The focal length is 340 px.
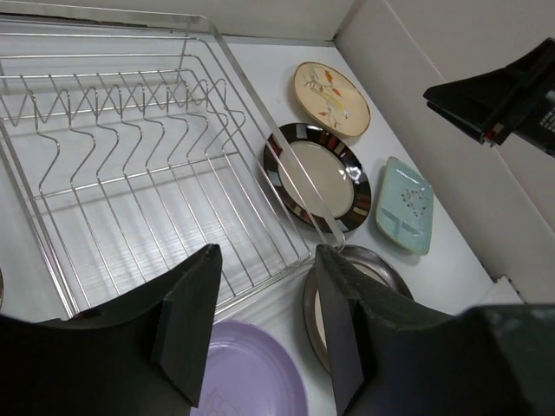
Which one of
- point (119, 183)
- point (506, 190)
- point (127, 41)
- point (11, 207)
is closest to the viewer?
point (11, 207)

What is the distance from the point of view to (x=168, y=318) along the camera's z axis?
0.272 feet

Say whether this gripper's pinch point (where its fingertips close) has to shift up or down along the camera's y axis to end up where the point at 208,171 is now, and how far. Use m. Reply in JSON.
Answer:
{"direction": "up", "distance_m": 0.079}

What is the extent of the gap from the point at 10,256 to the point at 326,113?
1.901 feet

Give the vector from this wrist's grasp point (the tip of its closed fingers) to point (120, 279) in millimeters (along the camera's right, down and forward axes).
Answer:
(-176, 60, 235)

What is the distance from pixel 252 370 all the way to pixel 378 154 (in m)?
0.529

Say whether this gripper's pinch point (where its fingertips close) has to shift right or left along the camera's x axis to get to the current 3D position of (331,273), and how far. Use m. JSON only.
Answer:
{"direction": "right", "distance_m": 0.022}

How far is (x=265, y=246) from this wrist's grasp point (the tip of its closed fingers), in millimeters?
352

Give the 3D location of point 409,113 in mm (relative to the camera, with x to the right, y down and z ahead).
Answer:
(316, -241, 823)

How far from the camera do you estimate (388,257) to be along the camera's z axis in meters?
0.613

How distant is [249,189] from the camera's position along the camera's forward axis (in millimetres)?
532

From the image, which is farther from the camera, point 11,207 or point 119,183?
point 119,183

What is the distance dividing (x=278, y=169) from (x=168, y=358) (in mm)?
496

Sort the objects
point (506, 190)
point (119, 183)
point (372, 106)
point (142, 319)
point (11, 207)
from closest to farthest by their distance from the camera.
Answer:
point (142, 319) < point (11, 207) < point (119, 183) < point (506, 190) < point (372, 106)

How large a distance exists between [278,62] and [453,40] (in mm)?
372

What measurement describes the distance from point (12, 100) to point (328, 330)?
495 millimetres

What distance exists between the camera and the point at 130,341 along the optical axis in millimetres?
62

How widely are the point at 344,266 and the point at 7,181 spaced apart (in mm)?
421

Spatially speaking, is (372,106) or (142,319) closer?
(142,319)

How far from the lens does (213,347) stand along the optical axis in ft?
1.300

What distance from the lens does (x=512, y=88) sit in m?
0.334

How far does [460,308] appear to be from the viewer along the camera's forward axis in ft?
2.119

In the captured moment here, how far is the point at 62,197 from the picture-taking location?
1.293ft

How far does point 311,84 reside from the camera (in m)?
0.731

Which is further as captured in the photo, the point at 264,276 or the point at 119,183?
the point at 264,276

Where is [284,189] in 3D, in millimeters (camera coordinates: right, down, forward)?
(6, -38, 547)

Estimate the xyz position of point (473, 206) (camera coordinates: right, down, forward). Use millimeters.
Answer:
(443, -14, 770)
